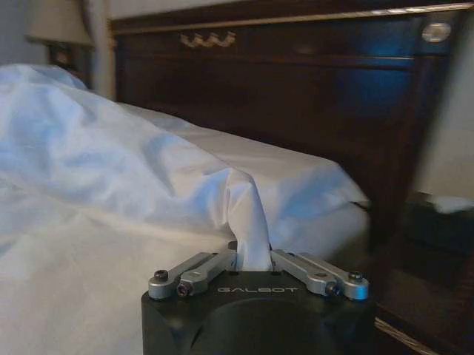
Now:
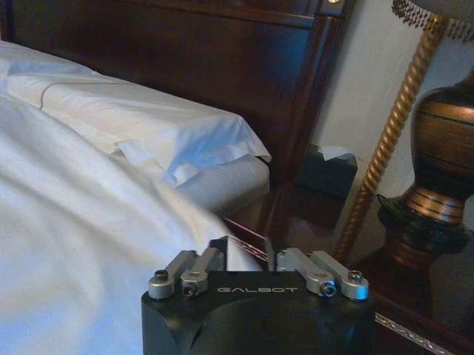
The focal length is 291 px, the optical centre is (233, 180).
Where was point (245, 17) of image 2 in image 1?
[333, 64]
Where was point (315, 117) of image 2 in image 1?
[418, 158]
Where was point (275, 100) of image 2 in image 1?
[369, 142]
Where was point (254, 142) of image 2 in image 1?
[350, 187]
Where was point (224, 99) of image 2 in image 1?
[313, 143]
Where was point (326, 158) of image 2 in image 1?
[440, 210]
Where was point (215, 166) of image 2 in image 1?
[314, 217]
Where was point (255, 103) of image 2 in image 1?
[347, 146]
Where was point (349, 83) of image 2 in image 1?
[458, 121]
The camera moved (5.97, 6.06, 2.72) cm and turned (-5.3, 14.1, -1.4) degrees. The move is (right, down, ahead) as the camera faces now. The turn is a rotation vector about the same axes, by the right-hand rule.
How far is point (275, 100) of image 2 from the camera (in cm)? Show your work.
Match in image 1: (369, 142)
Lens distortion: small
Without the rotation = (369, 142) rotated by (5.3, -14.1, 1.4) degrees = (292, 121)
Parallax in y = 121 − 100 = 21 px
Pixels from centre = 121 − 180 = -59 px
Depth = (focal length × move down − pixels from centre × move ahead) ÷ parallax = (291 × 6.06 − (-59) × 2.72) ÷ 21 = (1763.46 − (-160.48)) ÷ 21 = 1923.94 ÷ 21 = 91.6 cm
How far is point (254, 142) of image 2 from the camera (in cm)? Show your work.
Match in image 1: (350, 187)
Lens distortion: small
Without the rotation = (350, 187) rotated by (5.3, -14.1, 1.4) degrees = (273, 162)
Parallax in y = 162 − 142 = 20 px
Pixels from centre = 162 − 180 = -18 px
Depth = (focal length × move down − pixels from centre × move ahead) ÷ parallax = (291 × 6.06 − (-18) × 2.72) ÷ 20 = (1763.46 − (-48.96)) ÷ 20 = 1812.42 ÷ 20 = 90.6 cm
